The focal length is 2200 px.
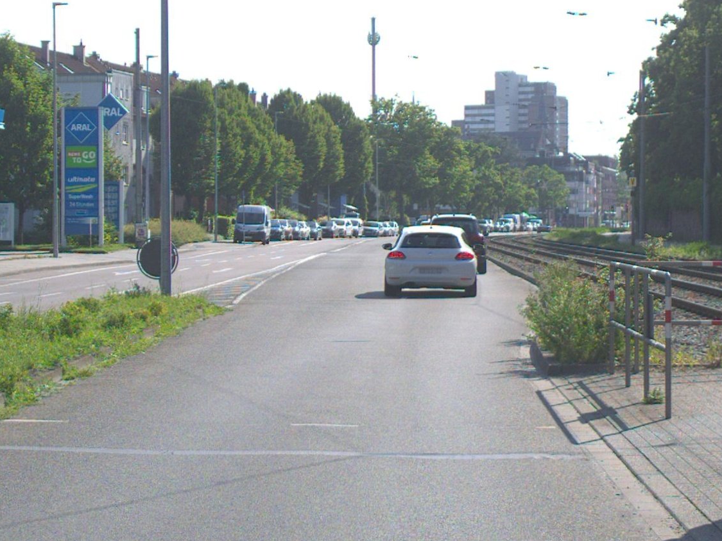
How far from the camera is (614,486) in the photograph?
41.0ft

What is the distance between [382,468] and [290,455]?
874 mm

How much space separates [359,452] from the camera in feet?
46.3

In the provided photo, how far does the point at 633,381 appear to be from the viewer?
64.4 feet

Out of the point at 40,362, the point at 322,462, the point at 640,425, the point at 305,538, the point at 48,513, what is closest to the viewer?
the point at 305,538

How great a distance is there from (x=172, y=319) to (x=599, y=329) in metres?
8.07

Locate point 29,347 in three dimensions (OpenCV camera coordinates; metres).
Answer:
(-3.01, 0.69, 19.86)

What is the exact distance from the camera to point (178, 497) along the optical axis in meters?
11.7

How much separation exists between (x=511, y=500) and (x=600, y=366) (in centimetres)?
912

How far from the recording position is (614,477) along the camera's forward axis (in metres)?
12.9

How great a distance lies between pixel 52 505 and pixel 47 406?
226 inches

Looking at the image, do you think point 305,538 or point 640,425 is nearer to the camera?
point 305,538

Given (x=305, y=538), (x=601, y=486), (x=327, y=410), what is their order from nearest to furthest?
(x=305, y=538), (x=601, y=486), (x=327, y=410)

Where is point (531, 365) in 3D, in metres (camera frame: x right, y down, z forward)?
(1.70, 0.95, 22.01)

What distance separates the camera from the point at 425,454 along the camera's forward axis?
553 inches

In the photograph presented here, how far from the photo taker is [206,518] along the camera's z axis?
35.7 ft

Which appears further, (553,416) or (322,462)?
(553,416)

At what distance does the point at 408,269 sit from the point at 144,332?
1756 cm

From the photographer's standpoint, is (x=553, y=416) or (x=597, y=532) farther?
(x=553, y=416)

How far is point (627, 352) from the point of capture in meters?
21.0

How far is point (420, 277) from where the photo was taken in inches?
1649

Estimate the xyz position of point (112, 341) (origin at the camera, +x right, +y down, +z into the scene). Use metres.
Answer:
(-2.59, 0.74, 22.88)

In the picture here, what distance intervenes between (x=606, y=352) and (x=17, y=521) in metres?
11.0
